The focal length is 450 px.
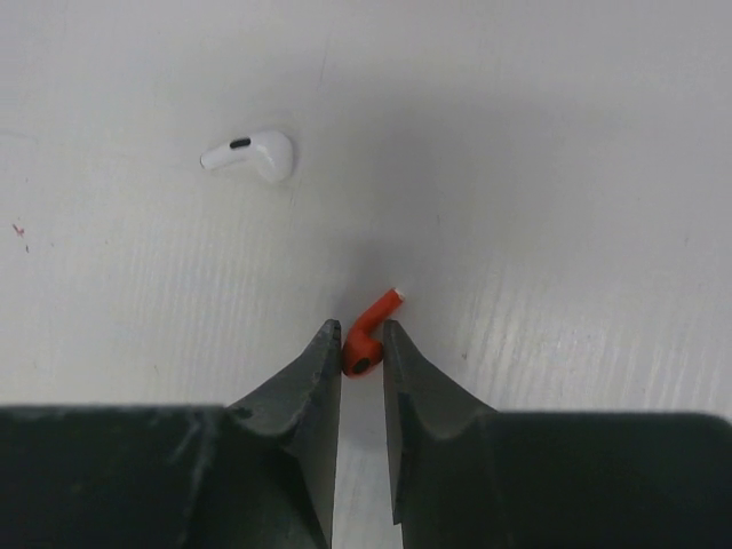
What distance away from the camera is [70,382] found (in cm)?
16.6

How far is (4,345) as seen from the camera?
0.552 feet

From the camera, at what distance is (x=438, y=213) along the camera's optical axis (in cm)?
14.9

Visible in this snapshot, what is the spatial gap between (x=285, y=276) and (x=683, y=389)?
137 millimetres

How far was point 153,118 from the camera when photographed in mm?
158

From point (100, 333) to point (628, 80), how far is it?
0.662 ft

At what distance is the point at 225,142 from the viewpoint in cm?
15.5

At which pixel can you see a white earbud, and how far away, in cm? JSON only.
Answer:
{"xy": [252, 152], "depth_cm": 14.5}

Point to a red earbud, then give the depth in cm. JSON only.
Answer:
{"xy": [379, 313], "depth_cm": 14.8}

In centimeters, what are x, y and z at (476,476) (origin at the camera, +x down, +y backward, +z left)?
(1.8, -3.9, -1.0)

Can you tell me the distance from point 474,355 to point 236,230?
9.3 centimetres

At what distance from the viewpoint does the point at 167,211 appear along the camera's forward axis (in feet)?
0.520

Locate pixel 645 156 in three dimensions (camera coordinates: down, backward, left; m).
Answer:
(-0.039, -0.141, -0.089)

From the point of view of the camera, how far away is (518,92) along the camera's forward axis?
14.4 centimetres

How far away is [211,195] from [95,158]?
0.152 ft

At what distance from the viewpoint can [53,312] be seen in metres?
0.165
